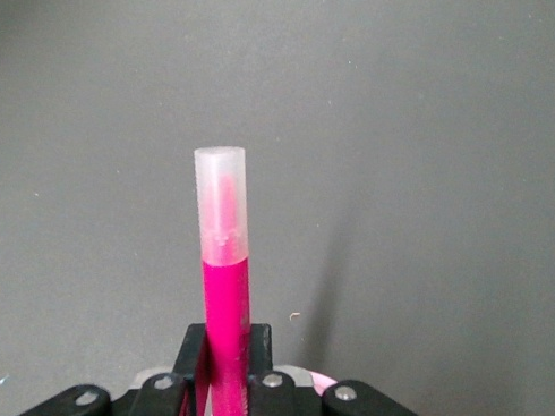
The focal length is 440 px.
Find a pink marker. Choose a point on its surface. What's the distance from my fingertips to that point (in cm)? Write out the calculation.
Where the fingertips would meet: at (230, 370), depth ~ 16.4 cm
Pink marker: at (225, 302), depth ~ 13.9 cm
Forward = object depth - fingertip depth = 13.9 - 16.4 = -2.5 cm
Right of the fingertips ~ 0.0 cm
Down from the fingertips ~ -3.1 cm
Straight-line distance = sqrt(forward**2 + right**2 + down**2) = sqrt((-2.5)**2 + 0.0**2 + (-3.1)**2) = 4.0 cm
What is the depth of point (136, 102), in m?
0.387
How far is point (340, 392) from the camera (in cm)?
11.2
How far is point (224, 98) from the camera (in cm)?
39.0
